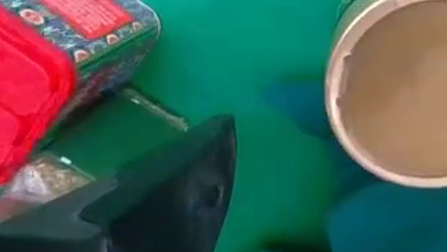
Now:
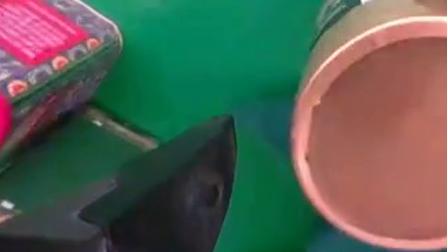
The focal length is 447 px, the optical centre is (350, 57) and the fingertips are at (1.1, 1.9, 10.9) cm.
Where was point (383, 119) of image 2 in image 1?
[400, 73]
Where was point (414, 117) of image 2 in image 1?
[426, 71]
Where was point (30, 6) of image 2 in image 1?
out of view
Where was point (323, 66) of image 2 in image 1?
[353, 25]
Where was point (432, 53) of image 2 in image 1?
[442, 16]
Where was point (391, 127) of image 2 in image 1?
[407, 80]
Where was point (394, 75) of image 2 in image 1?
[410, 32]
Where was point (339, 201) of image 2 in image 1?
[363, 143]
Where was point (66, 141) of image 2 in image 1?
[107, 116]
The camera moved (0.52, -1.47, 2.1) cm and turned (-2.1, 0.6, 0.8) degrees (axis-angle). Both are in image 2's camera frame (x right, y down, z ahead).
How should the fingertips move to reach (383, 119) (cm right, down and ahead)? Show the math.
In image 1: (400, 73)
Lens distortion: small
Without the rotation = (400, 73) rotated by (2.1, -0.6, -0.8) degrees = (395, 56)
Disparity in y = 56 − 119 = -63 px
Pixels from centre = 56 − 57 = -1 px
Depth = (focal length × move down − pixels from centre × move ahead) / disparity = (447 × (-1.47) − (-1) × 2.1) / (-63) = (-657.09 − (-2.1)) / (-63) = -654.99 / (-63) = 10.4 cm
Right of the camera = (x − centre x) × depth / focal length = (383 − 350) × 10.4 / 447 = 0.8 cm
Down from the camera = (y − centre y) × depth / focal length = (119 − 57) × 10.4 / 447 = 1.4 cm
From the fingertips = (right, down, depth) − fingertips = (0.8, 1.4, 10.4) − (1.1, 1.9, 10.9) = (-0.3, -0.5, -0.5) cm
Would closing now pinch that exact spot? yes
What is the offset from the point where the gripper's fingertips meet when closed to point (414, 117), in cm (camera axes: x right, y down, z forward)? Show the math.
In image 1: (426, 71)
Lens distortion: small
Without the rotation = (426, 71) rotated by (2.1, -0.6, -0.8) degrees = (421, 54)
Disparity in y = 54 − 117 = -63 px
Pixels from centre = 54 − 57 = -3 px
Depth = (focal length × move down − pixels from centre × move ahead) / disparity = (447 × (-1.47) − (-3) × 2.1) / (-63) = (-657.09 − (-6.3)) / (-63) = -650.79 / (-63) = 10.3 cm
Right of the camera = (x − centre x) × depth / focal length = (414 − 350) × 10.3 / 447 = 1.5 cm
Down from the camera = (y − centre y) × depth / focal length = (117 − 57) × 10.3 / 447 = 1.4 cm
From the fingertips = (right, down, depth) − fingertips = (1.5, 1.4, 10.3) − (1.1, 1.9, 10.9) = (0.4, -0.5, -0.6) cm
Would closing now pinch that exact spot? yes
